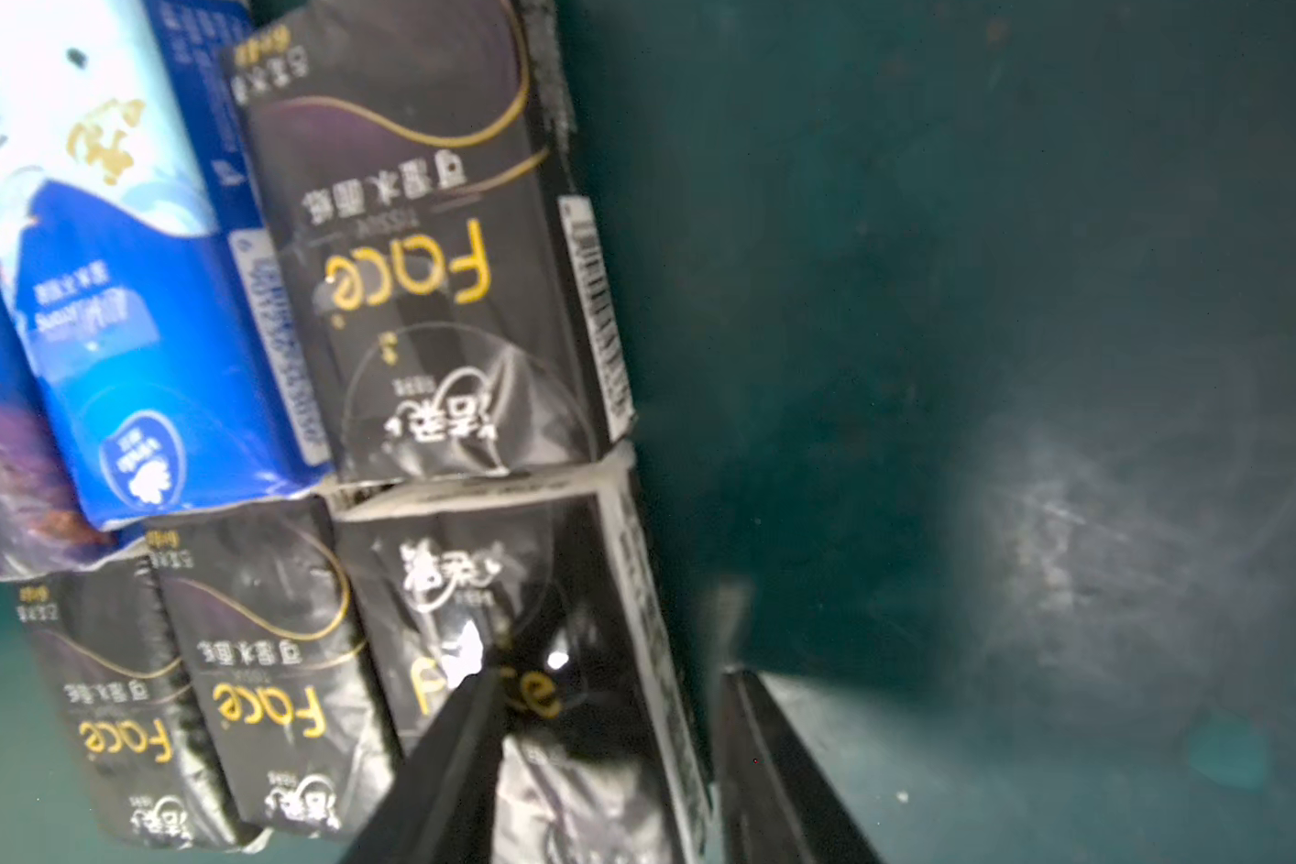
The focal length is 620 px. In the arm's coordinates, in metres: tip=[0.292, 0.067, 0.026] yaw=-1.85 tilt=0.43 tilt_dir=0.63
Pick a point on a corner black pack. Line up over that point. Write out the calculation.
Corner black pack: at (588, 778)
Spot straight below the gripper: (580, 722)
Error right in the image ≈ 0.003 m
Error up in the image ≈ -0.005 m
Image right, in the arm's axes = (cos(yaw), sin(yaw)) = (cos(-1.85), sin(-1.85)) = (-0.276, -0.961)
Image up, in the arm's axes = (-sin(yaw), cos(yaw)) = (0.961, -0.276)
Move = error right * image right + error up * image up = 0.003 * (-0.276, -0.961) + (-0.005) * (0.961, -0.276) = (-0.006, -0.002) m
Goal = tip + move = (0.292, 0.067) + (-0.006, -0.002) = (0.286, 0.065) m
Length of the move = sqrt((-0.006)^2 + (-0.002)^2) = 0.006 m
Already lined up (within 0.02 m)? 0.006 < 0.02, so yes
